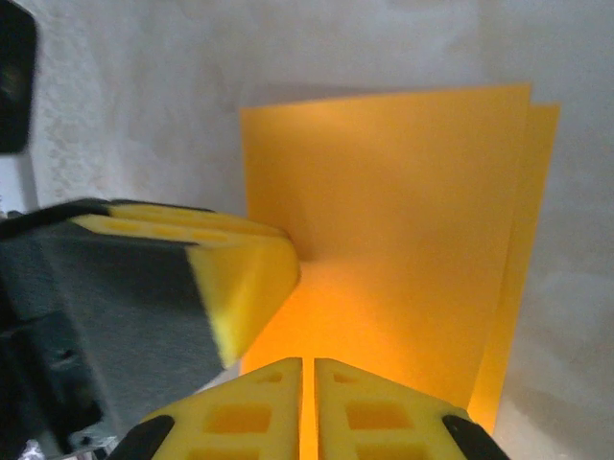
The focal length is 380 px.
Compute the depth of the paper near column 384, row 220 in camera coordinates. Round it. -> The depth is 11 cm.
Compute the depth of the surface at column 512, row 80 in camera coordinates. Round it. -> The depth is 8 cm.
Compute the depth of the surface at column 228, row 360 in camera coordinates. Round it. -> The depth is 10 cm.
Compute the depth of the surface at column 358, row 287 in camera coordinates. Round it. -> The depth is 12 cm.
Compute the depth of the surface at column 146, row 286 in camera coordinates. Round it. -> The depth is 9 cm.
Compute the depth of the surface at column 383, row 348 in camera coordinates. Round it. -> The depth is 11 cm.
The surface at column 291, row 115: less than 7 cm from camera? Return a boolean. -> false
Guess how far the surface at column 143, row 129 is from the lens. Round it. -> 22 cm, roughly.
